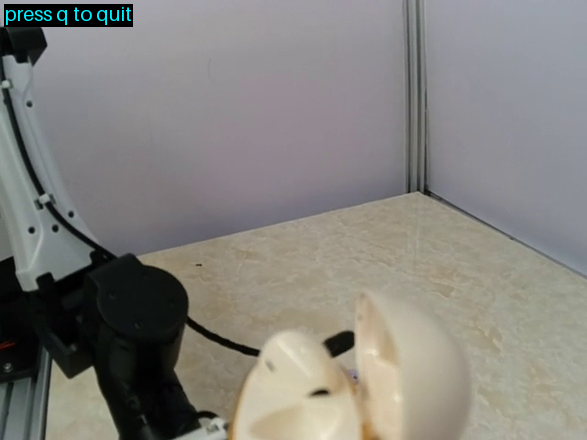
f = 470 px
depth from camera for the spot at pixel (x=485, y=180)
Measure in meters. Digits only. 0.816
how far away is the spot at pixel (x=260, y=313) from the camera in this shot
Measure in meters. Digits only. 0.600
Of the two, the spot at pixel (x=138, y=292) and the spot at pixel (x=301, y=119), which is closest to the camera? spot at pixel (x=138, y=292)
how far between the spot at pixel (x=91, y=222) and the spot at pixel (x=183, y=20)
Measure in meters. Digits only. 0.379
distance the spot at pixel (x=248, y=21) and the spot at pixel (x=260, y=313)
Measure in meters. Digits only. 0.494
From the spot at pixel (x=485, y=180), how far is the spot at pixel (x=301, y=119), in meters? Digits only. 0.360
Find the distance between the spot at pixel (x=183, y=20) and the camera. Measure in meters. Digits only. 0.728
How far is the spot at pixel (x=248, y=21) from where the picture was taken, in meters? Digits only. 0.768
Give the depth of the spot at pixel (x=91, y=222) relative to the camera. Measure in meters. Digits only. 0.783
